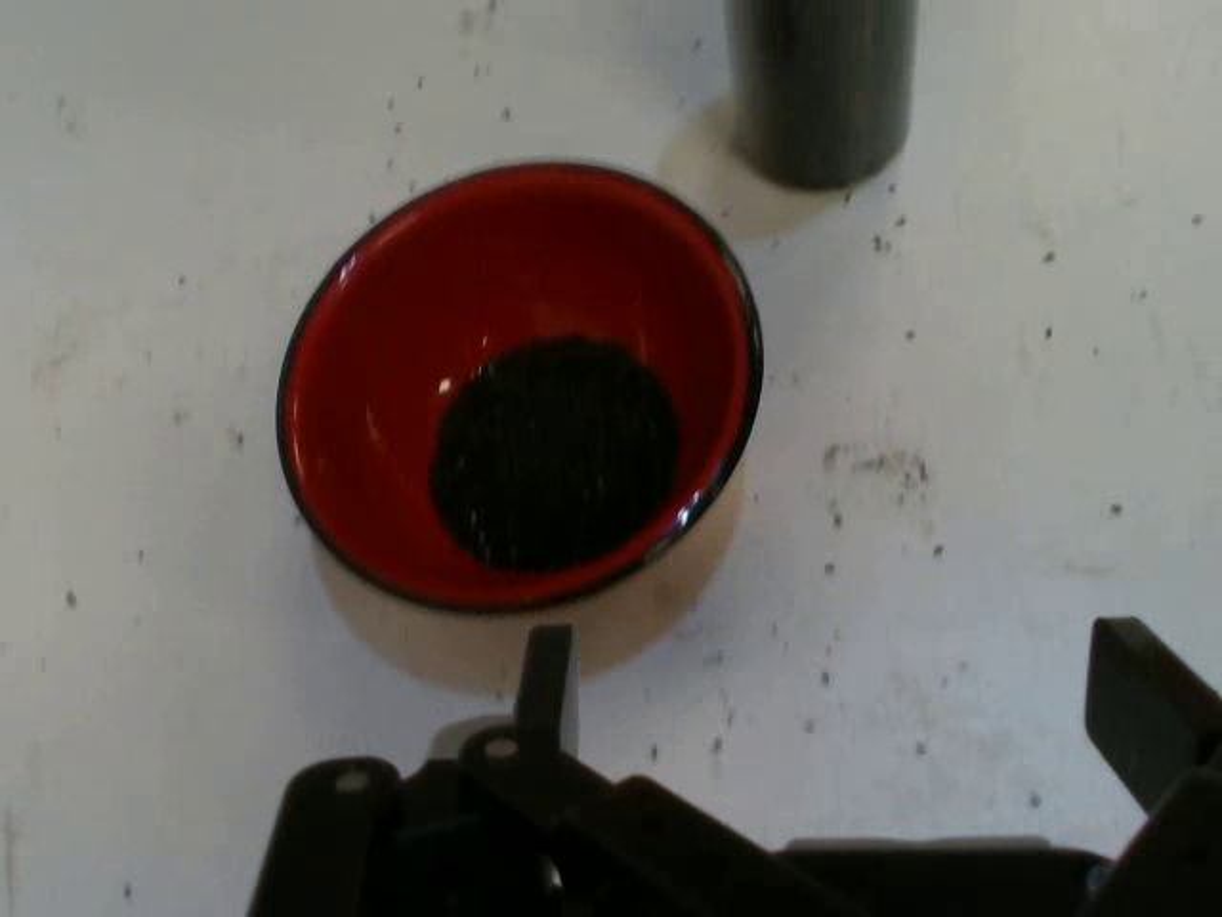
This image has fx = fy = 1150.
Determine whether the bowl is wider than 40cm. Answer yes or no.
no
dist the dark cylinder at column 820, row 86 to the bowl at column 522, row 383 in cm? Roughly is fine. Digits only.
14
Depth to the dark cylinder, please. Answer in cm. Roughly is fine. Digits only.
39
